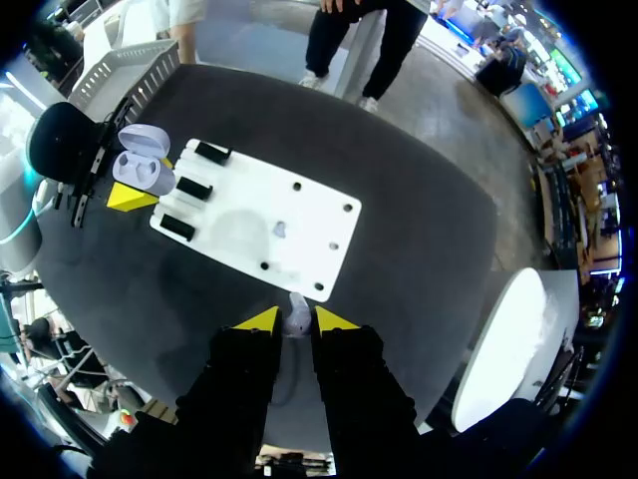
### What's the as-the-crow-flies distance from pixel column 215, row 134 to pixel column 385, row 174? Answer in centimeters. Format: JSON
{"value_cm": 29}

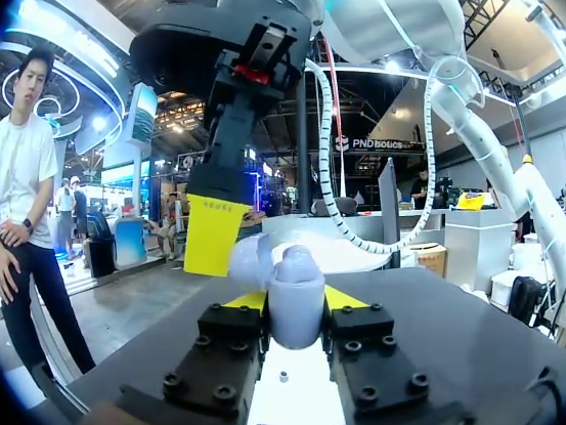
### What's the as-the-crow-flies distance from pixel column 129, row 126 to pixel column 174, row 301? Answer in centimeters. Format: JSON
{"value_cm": 246}

